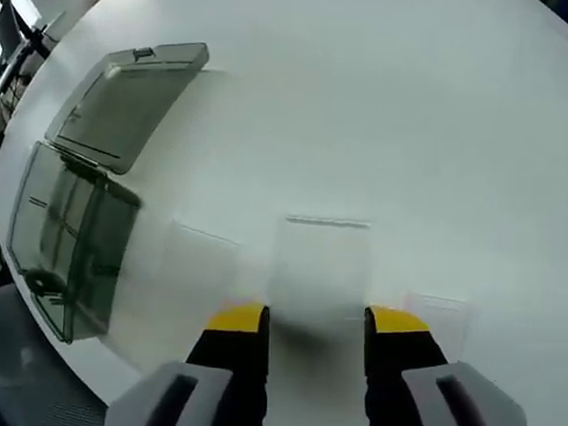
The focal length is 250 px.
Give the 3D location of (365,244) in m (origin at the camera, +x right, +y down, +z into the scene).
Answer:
(0.045, 0.018, 0.131)

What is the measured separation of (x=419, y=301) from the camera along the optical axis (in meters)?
0.118

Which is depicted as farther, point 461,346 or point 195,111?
point 195,111

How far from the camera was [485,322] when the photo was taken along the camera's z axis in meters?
0.106

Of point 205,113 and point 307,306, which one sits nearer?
point 307,306

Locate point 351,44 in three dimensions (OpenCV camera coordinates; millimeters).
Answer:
(55, -145, 170)

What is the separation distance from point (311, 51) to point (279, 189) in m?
0.125

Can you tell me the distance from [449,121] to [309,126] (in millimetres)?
106

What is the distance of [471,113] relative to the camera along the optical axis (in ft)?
0.461

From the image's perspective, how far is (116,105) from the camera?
16.0cm

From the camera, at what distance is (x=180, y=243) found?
0.476ft

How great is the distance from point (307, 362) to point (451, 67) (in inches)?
10.18

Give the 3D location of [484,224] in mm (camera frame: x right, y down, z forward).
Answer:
(130, 10, 121)

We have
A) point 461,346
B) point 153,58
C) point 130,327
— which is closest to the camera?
point 461,346

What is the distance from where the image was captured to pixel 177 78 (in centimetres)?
15.1

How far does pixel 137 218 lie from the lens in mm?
154

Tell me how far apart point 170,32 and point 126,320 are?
30.1 cm

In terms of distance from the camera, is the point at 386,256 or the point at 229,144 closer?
the point at 386,256

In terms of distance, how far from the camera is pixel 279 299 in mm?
130

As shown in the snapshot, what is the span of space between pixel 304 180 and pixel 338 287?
65mm

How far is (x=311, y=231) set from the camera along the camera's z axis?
0.448 ft

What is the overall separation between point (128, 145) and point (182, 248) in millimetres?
76

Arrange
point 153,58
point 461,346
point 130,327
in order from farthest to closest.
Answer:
point 153,58 > point 130,327 > point 461,346
